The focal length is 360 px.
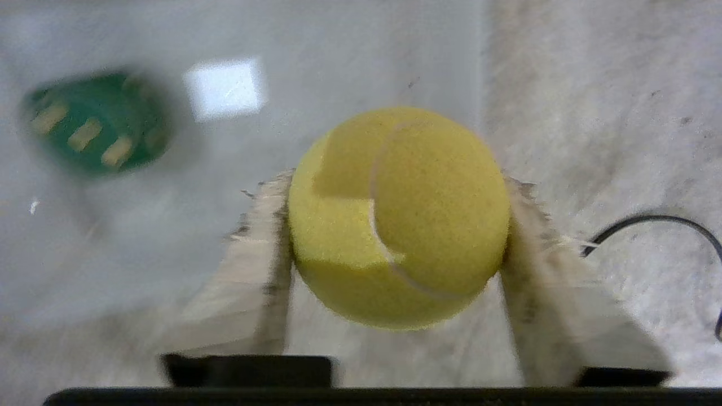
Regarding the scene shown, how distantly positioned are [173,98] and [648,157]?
39.6 cm

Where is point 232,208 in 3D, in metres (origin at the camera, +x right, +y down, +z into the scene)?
(-0.097, 0.003, 0.271)

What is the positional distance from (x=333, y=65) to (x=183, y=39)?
96 mm

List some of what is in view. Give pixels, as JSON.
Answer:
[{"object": "tennis ball", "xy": [397, 217]}]

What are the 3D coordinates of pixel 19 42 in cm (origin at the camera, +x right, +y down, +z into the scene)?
(-20.1, -9.6, 21.1)

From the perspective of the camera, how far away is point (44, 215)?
0.24 metres

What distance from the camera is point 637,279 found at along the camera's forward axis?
1.270 ft

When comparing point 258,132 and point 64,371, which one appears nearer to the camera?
point 258,132

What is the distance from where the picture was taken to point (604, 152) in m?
0.31

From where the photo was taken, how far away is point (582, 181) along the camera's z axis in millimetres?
320

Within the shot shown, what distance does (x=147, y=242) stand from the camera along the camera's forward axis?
26.7cm

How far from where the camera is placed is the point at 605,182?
1.069 feet

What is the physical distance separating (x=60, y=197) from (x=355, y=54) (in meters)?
0.22

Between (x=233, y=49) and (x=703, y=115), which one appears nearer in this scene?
(x=233, y=49)

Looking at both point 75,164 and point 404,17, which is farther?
point 404,17

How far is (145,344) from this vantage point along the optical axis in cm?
29.8

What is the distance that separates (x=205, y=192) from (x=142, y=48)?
0.327 ft

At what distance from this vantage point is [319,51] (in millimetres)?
245
